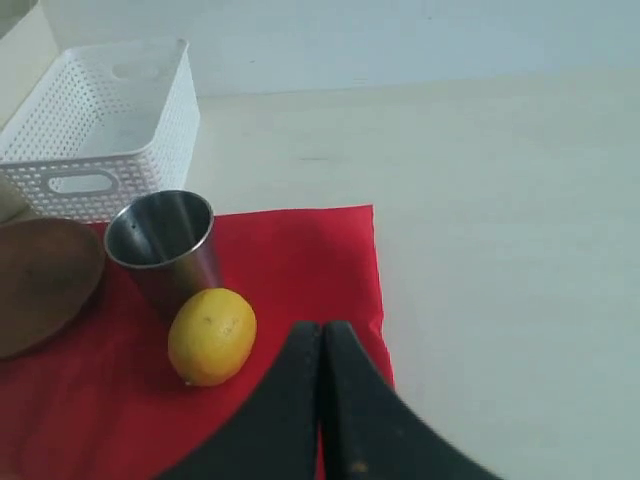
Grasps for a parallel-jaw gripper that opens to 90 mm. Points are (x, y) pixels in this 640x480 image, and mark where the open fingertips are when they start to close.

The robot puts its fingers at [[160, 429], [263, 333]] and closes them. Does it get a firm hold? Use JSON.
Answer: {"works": false, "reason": "slips"}

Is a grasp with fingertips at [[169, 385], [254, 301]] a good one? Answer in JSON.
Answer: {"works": true}

